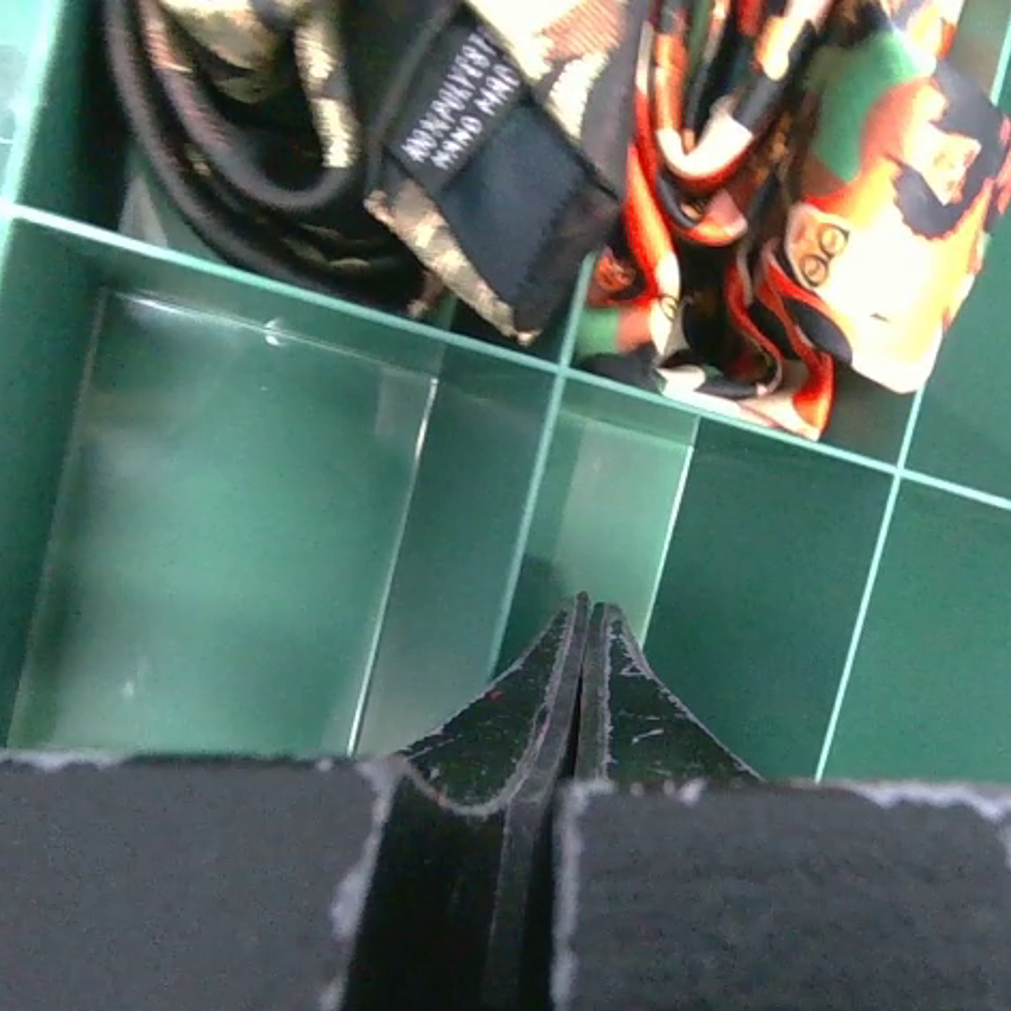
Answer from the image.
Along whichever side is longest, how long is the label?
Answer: 19 millimetres.
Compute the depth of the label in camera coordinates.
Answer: 111 millimetres.
